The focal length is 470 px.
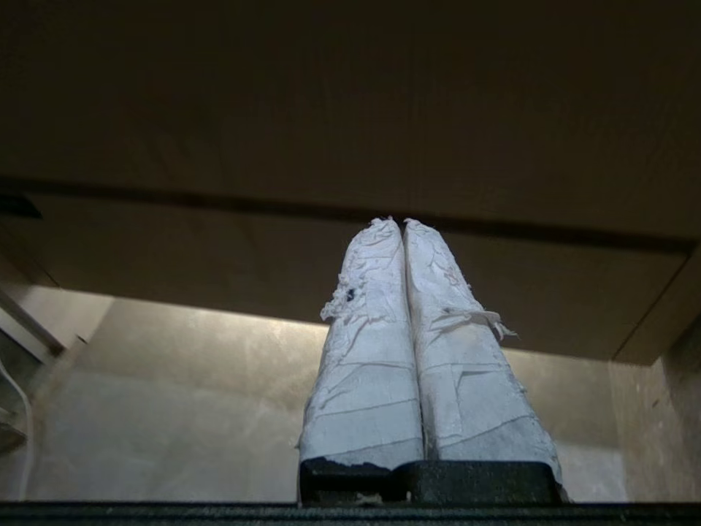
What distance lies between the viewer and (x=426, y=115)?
1.526 feet

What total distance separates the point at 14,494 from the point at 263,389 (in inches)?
18.46

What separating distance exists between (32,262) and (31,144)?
0.314 meters

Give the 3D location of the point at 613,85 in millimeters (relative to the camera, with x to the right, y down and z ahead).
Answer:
(233, -157, 408)

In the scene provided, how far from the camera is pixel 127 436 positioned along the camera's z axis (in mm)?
890

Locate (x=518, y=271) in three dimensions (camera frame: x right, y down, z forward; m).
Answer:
(0.224, 0.011, 0.626)

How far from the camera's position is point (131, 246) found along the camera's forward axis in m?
0.755

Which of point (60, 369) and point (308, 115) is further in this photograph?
point (60, 369)

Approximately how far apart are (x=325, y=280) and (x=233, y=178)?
0.215m

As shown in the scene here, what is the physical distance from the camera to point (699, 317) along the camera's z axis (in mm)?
666

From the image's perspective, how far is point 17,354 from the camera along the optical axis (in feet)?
3.054

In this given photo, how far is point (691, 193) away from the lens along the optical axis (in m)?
0.481

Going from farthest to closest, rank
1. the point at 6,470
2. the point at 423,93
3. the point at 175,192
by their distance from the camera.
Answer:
the point at 6,470 → the point at 175,192 → the point at 423,93

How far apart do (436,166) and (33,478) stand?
2.927 ft

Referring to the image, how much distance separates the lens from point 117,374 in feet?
3.213

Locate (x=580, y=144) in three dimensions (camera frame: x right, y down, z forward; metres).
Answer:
(0.227, -0.117, 0.458)

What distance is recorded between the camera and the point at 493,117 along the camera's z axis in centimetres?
45.3

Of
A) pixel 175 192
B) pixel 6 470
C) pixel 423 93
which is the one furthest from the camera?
pixel 6 470

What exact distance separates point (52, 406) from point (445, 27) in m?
0.994

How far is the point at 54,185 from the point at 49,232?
0.447 ft

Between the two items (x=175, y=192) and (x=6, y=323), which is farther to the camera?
(x=6, y=323)

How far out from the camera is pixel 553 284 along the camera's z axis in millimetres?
635

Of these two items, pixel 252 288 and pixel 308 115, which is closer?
pixel 308 115
